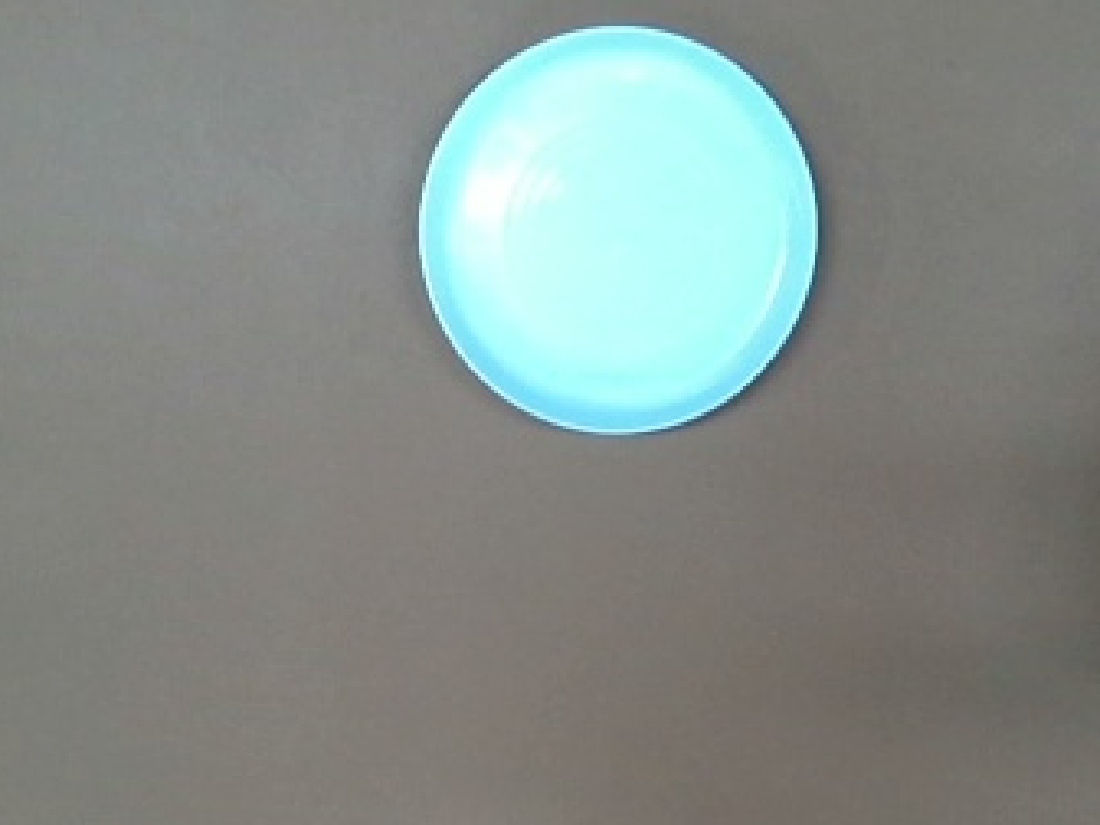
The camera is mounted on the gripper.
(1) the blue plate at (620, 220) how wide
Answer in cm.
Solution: Probably around 18.4 cm.
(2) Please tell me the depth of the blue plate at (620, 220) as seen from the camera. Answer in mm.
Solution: Depth: 598 mm.
